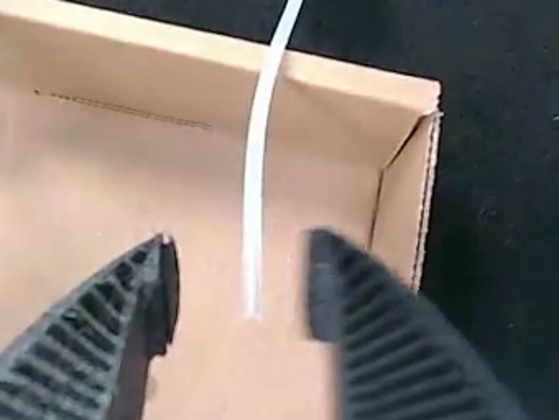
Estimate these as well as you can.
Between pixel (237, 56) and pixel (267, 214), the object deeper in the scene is pixel (267, 214).
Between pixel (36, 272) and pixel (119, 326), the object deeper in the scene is pixel (36, 272).
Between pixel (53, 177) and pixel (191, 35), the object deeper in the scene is pixel (53, 177).
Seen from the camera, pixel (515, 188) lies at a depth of 0.204 metres.
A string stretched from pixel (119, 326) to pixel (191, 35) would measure 0.076 metres.
